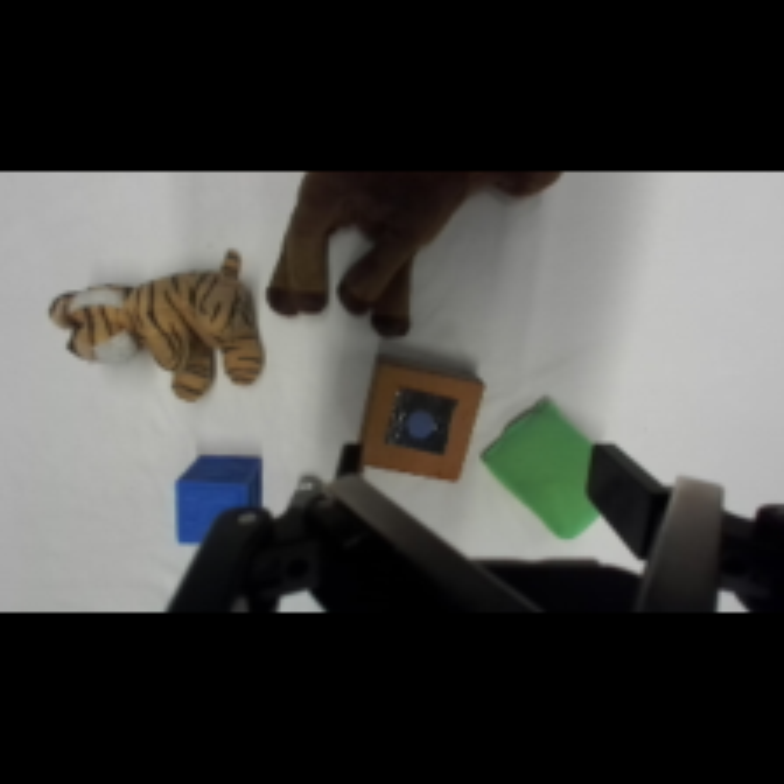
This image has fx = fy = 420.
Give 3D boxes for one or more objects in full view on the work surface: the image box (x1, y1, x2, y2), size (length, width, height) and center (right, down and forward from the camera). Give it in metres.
- brown plush toy: [49, 252, 266, 402]; [0.121, 0.098, 0.064]; [-0.166, -0.041, 0.325] m
- blue cube: [175, 458, 262, 546]; [0.060, 0.059, 0.051]; [-0.142, 0.089, 0.362] m
- green block: [483, 399, 598, 539]; [0.086, 0.076, 0.065]; [0.137, 0.064, 0.366] m

